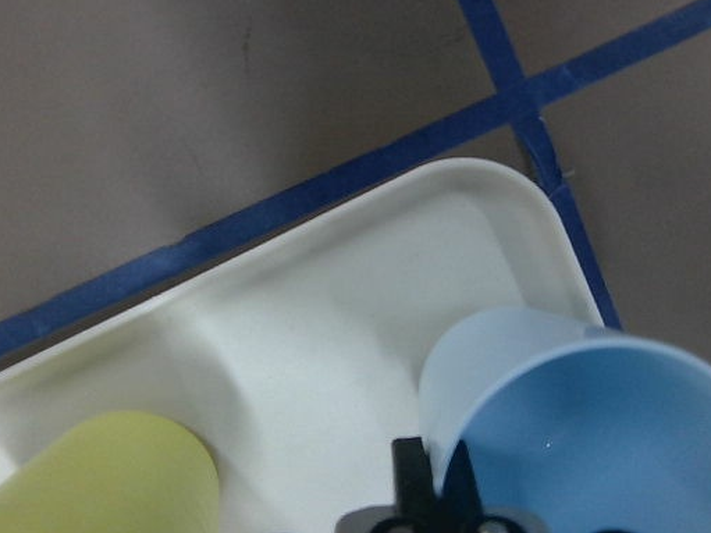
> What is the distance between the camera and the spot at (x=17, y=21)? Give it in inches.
7.5 in.
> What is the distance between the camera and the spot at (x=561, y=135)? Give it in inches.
8.1 in.
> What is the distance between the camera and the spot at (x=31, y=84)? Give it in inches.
7.7 in.
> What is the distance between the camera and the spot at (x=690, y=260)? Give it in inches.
8.5 in.
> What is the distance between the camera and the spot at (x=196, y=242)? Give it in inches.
8.2 in.
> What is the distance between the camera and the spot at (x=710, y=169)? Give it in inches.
8.2 in.
